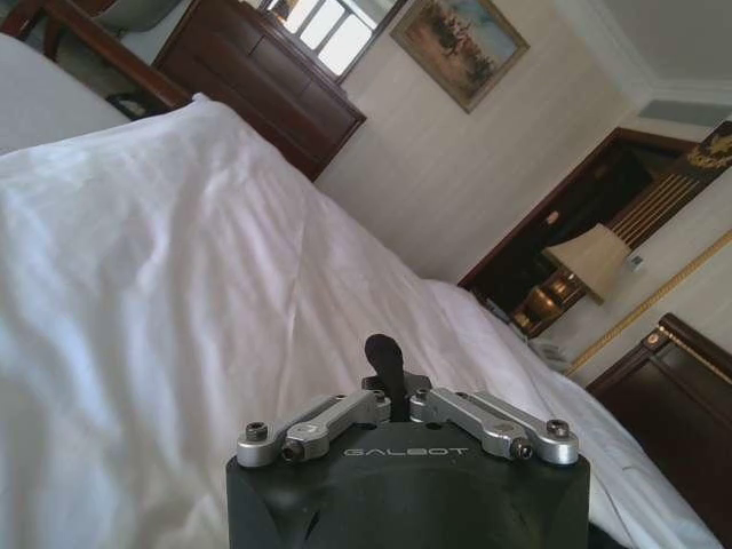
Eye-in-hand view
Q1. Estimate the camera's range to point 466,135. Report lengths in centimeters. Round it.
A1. 341 centimeters

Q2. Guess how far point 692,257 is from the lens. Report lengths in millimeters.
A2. 2287 millimeters

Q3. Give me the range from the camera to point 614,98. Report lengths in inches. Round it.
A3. 134 inches

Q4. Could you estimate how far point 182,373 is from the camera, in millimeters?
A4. 440 millimeters

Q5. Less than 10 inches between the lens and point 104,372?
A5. no

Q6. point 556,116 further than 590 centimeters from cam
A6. no

